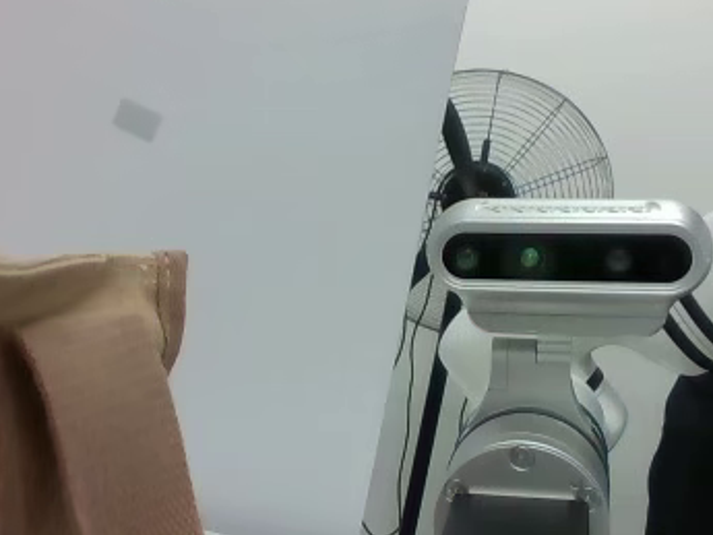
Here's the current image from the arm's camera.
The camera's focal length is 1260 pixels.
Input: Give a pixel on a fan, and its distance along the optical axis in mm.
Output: column 525, row 166, 1926 mm
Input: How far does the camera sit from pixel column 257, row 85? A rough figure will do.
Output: It's about 883 mm away.
